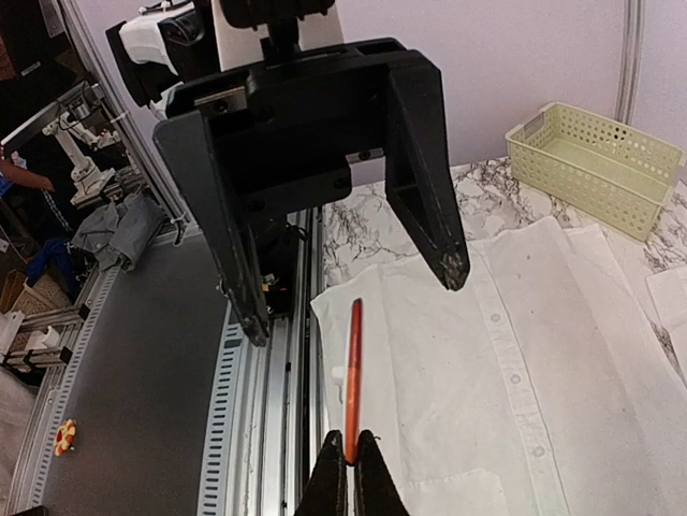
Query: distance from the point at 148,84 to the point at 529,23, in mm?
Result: approximately 624 mm
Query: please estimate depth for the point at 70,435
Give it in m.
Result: approximately 0.430 m
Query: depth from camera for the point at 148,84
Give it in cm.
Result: approximately 38.0 cm
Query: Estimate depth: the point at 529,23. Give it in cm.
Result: approximately 50.6 cm
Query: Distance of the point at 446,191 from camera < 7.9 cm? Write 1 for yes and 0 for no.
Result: 0
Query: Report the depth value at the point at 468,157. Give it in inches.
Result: approximately 28.0 in
